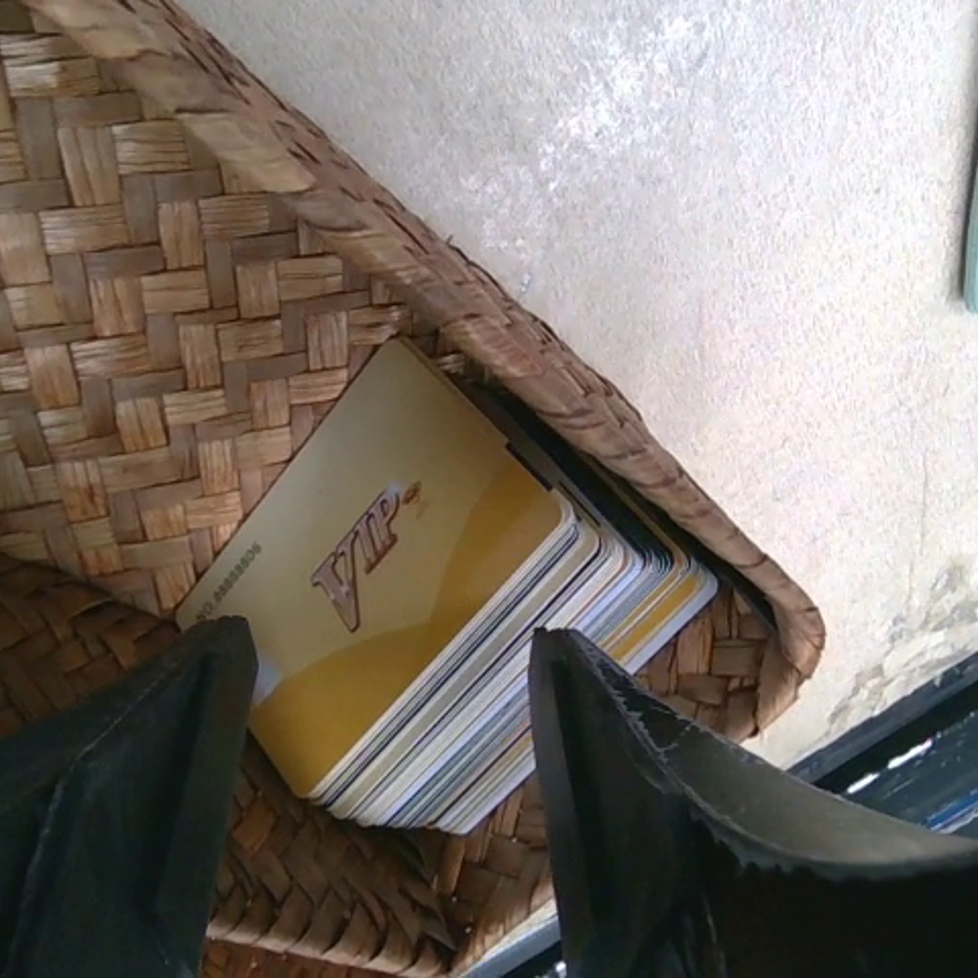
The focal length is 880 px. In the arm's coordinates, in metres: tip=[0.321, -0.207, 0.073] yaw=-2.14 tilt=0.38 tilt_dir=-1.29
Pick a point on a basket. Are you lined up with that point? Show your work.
Basket: at (5, 274)
Spot straight below the gripper: (342, 492)
Offset right in the image ≈ -0.057 m
Offset up in the image ≈ 0.049 m
Image right, in the arm's axes = (cos(yaw), sin(yaw)) = (cos(-2.14), sin(-2.14)) = (-0.539, -0.842)
Image up, in the arm's axes = (-sin(yaw), cos(yaw)) = (0.842, -0.539)
Move = offset right * image right + offset up * image up = -0.057 * (-0.539, -0.842) + 0.049 * (0.842, -0.539) = (0.072, 0.022) m
New position = tip + move = (0.321, -0.207) + (0.072, 0.022) = (0.393, -0.185) m
Distance to move = sqrt(0.072^2 + 0.022^2) = 0.075 m
Lined up (within 0.02 m)? 0.075 >= 0.02, so no
